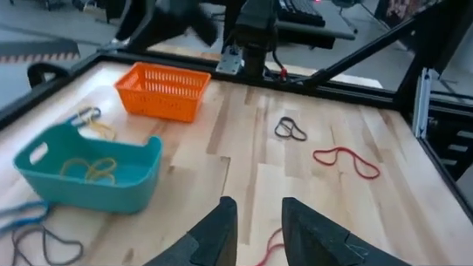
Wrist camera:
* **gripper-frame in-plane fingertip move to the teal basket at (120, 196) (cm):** left by 13.7 and down by 9.0
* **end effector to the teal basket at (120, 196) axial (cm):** 18.2
